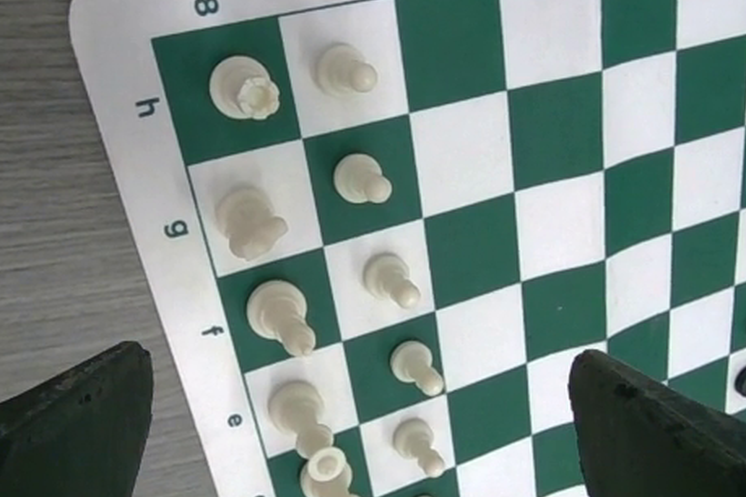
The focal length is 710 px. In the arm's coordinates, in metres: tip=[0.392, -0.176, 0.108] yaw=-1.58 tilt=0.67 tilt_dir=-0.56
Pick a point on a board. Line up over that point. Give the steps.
Board: pixel (579, 26)
Spot straight below the gripper: (258, 250)
Offset right in the picture: about 0.115 m
Offset up in the picture: about 0.070 m
Picture right, in the arm's axes = (cos(yaw), sin(yaw)) = (cos(-1.58), sin(-1.58)) = (-0.009, -1.000)
Picture up, in the arm's axes = (-sin(yaw), cos(yaw)) = (1.000, -0.009)
Move = offset right * picture right + offset up * picture up = 0.115 * (-0.009, -1.000) + 0.070 * (1.000, -0.009) = (0.069, -0.116) m
Goal = tip + move = (0.392, -0.176) + (0.069, -0.116) = (0.461, -0.292) m
Length of the move = sqrt(0.069^2 + (-0.116)^2) = 0.135 m
Already lined up (within 0.02 m)? 0.135 >= 0.02, so no
